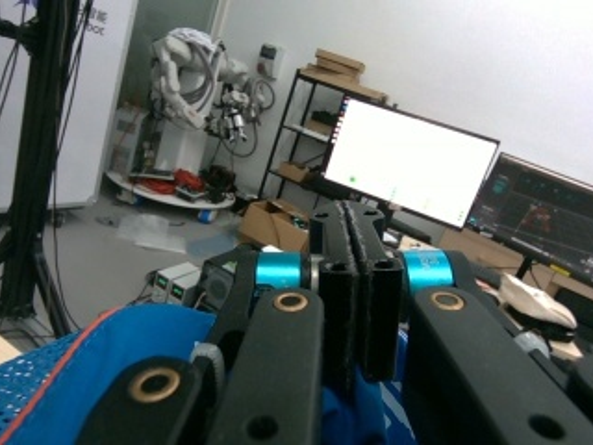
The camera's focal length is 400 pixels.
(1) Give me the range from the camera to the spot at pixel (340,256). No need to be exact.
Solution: ~0.1 m
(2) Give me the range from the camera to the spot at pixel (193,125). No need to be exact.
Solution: ~2.8 m
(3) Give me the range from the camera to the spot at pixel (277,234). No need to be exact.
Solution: ~2.7 m
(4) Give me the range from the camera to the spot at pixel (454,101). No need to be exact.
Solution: ~2.7 m
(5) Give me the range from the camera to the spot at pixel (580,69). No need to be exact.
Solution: ~2.4 m
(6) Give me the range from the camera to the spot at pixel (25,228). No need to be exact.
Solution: ~1.4 m
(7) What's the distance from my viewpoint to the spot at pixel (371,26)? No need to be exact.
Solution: ~2.9 m
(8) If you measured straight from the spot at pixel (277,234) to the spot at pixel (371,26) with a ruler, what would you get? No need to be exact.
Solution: ~1.7 m
